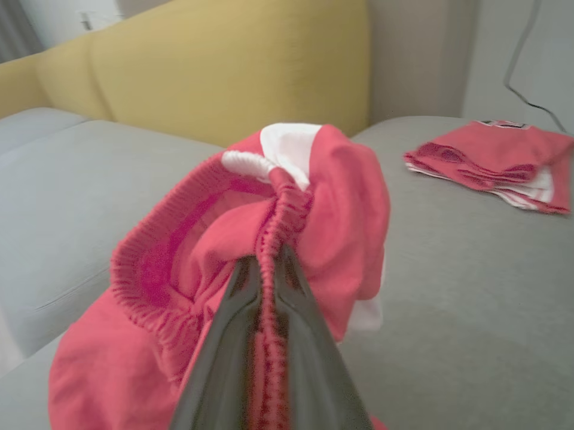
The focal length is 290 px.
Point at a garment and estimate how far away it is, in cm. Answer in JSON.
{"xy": [506, 157], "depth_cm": 36.6}
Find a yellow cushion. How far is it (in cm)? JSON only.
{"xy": [216, 67], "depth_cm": 68.7}
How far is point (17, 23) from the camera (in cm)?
247.3
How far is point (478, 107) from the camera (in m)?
0.85
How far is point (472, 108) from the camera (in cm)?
86.0
